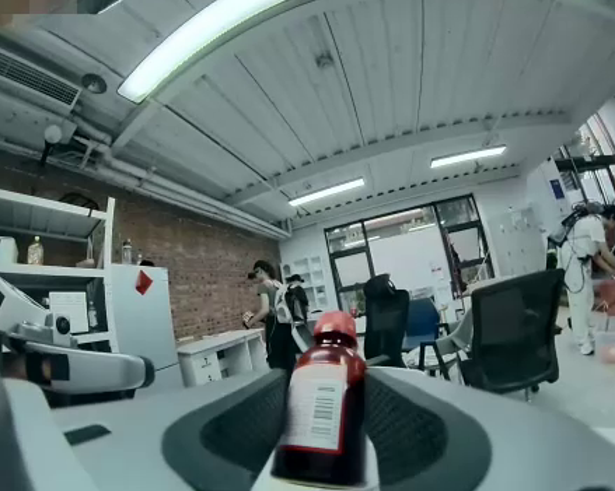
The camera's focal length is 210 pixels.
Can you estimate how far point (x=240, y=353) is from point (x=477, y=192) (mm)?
It's about 4763 millimetres.
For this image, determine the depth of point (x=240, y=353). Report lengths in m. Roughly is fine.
Around 2.38 metres.
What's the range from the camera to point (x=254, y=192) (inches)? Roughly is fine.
Roughly 123 inches.
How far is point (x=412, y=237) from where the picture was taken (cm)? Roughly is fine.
About 377 centimetres.
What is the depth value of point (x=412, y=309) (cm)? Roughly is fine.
About 191 centimetres.
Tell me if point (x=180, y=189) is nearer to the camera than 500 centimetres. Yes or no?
Yes
